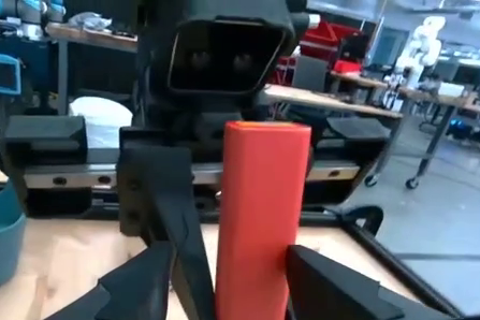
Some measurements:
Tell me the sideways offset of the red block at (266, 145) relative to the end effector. 1.2 cm to the right
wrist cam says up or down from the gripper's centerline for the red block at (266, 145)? Up
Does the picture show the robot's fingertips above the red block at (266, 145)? No
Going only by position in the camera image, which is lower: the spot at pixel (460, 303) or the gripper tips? The spot at pixel (460, 303)
